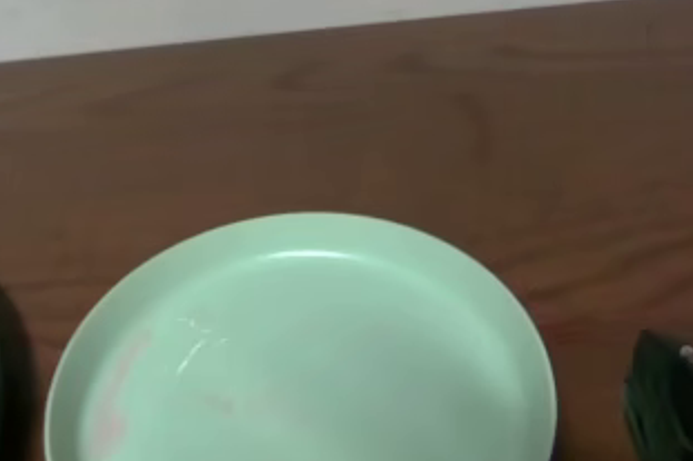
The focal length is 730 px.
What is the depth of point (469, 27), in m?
0.590
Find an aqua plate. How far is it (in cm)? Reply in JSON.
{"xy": [301, 399], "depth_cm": 28.6}
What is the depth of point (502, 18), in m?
0.595
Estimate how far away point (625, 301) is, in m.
0.320
